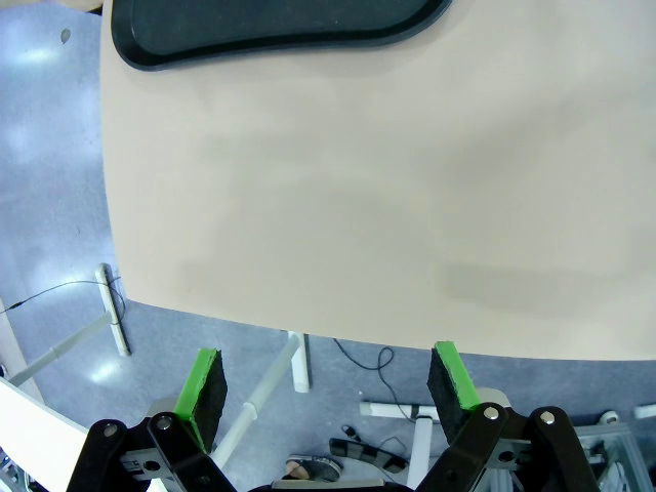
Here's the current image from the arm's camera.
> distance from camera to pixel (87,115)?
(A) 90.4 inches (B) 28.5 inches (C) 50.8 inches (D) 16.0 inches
(C) 50.8 inches
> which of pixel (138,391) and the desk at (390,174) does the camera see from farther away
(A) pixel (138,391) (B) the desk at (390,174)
(A) pixel (138,391)
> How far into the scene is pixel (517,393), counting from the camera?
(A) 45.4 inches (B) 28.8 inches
(A) 45.4 inches
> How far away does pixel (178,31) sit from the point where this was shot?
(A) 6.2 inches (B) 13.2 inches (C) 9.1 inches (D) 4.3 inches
(C) 9.1 inches
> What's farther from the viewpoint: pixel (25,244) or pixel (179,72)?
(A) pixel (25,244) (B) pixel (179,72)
(A) pixel (25,244)
